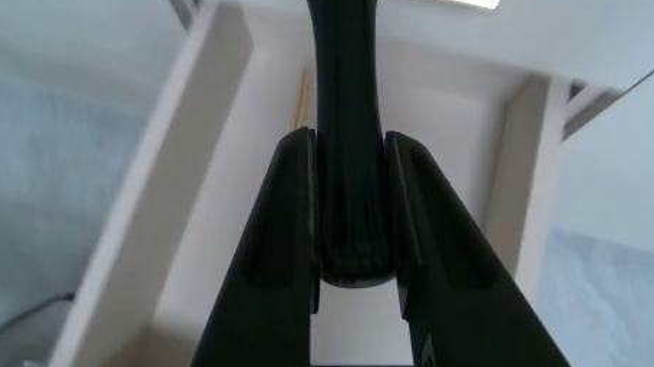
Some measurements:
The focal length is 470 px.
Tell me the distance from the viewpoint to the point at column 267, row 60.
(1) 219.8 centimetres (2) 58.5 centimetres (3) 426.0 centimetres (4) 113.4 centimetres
2
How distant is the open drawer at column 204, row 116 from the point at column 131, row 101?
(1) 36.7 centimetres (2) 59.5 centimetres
1
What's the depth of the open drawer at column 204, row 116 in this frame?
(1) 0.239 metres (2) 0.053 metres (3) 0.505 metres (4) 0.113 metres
3
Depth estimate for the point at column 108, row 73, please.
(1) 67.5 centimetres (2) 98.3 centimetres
1
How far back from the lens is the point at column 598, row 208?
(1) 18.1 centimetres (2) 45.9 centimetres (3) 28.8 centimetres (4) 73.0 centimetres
4
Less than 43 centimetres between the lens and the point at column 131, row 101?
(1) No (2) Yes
1
